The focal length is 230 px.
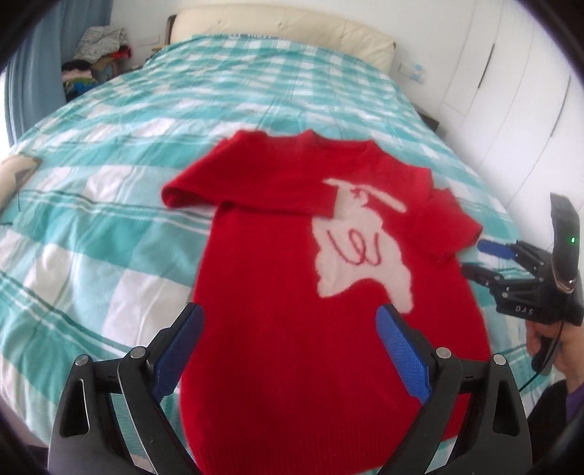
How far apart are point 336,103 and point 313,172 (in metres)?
0.511

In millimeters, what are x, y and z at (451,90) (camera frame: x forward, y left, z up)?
(1225, -1402, 1319)

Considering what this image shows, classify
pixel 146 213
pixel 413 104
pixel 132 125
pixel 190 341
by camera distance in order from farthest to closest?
1. pixel 413 104
2. pixel 132 125
3. pixel 146 213
4. pixel 190 341

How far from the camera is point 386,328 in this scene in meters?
0.098

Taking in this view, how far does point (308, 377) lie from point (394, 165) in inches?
15.57

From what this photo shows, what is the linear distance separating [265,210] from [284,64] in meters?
1.162

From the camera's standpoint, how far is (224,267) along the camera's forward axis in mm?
217

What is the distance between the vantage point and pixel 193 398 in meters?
0.131

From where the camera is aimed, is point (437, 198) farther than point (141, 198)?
Yes

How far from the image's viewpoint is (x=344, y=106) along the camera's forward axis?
0.665m

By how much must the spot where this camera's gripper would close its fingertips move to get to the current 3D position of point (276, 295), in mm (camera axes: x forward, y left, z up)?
(75, 12, -14)

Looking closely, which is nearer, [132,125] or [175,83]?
[132,125]

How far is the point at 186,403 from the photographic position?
0.418 feet

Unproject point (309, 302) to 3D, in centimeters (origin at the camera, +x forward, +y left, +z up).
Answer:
(20.5, -1.9, -5.6)

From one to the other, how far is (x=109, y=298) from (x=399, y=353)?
240 mm

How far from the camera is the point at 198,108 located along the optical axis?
445 mm

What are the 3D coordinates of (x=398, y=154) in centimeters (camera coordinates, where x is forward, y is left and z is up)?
(46.2, -25.9, 20.8)

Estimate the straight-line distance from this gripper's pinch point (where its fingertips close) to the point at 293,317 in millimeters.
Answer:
71

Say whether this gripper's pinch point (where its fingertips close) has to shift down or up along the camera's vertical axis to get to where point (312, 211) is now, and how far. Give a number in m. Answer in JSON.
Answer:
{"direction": "up", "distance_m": 0.074}

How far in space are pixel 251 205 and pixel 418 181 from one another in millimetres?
324

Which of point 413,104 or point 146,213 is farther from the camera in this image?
point 413,104

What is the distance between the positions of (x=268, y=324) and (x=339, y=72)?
138.0cm

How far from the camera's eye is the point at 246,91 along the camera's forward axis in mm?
614

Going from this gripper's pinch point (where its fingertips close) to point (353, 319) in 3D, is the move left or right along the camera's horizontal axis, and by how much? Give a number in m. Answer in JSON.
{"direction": "right", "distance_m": 0.061}

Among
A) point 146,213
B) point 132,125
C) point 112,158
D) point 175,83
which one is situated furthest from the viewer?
point 175,83

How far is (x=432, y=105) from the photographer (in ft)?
4.663

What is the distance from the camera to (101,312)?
154mm
